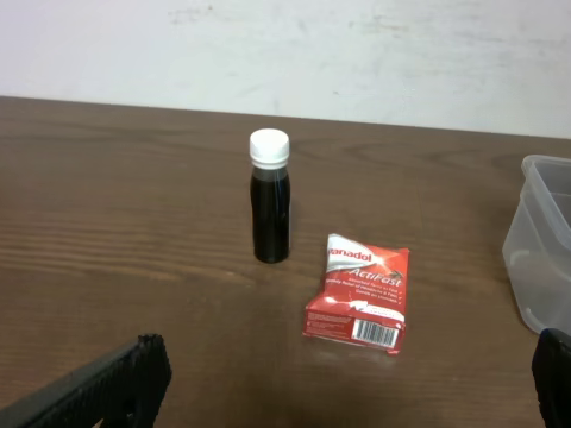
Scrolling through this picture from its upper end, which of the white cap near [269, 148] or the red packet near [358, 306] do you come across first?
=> the white cap
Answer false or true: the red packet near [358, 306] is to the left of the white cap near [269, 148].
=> false
